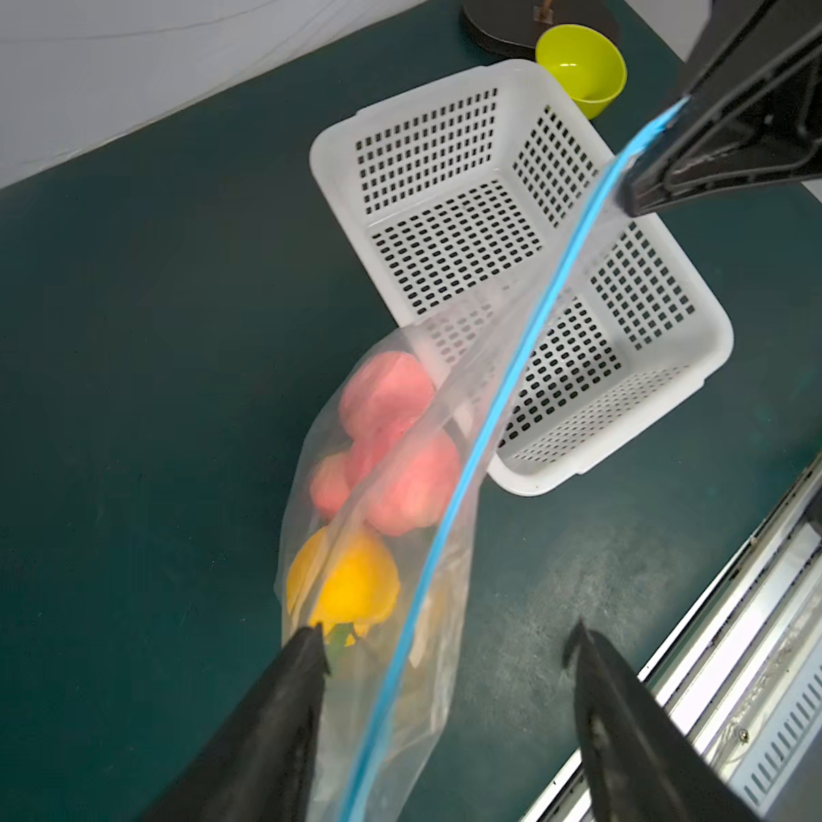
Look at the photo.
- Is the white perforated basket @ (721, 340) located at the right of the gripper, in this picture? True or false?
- True
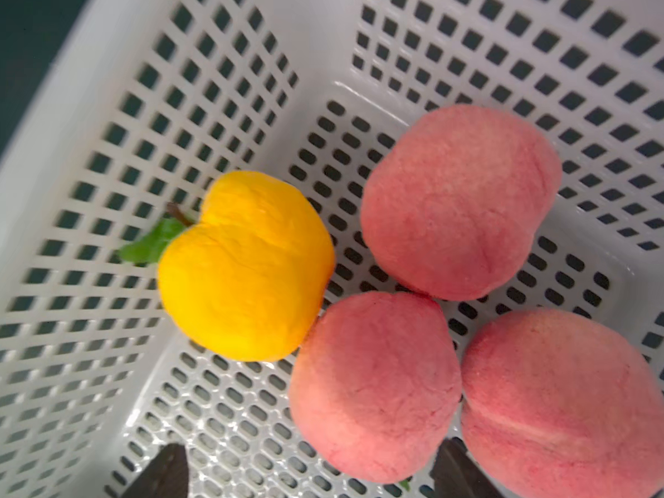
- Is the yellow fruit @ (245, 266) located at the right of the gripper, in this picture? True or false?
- False
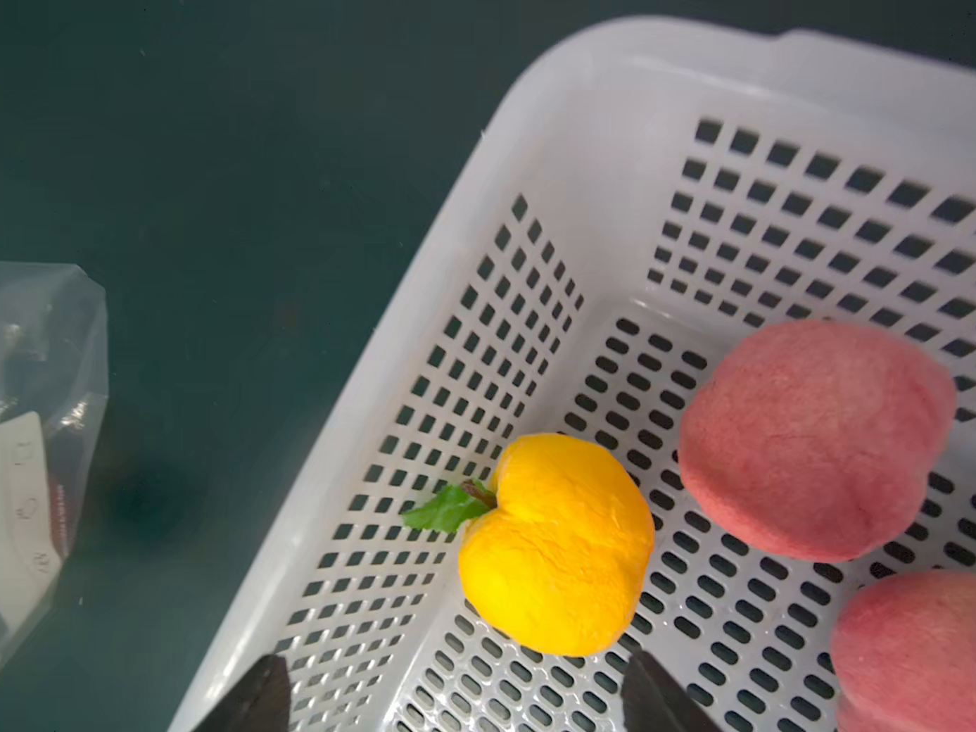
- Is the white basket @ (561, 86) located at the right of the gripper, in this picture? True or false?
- True
